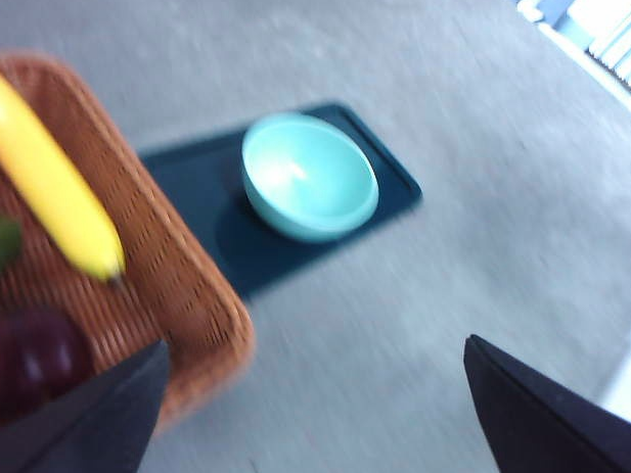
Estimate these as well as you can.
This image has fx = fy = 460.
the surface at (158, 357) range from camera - 12 cm
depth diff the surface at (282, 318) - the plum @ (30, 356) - 13 cm
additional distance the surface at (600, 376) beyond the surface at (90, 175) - 11 cm
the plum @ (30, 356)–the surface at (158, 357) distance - 17 cm
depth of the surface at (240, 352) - 28 cm
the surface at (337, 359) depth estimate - 37 cm
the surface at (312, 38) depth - 61 cm
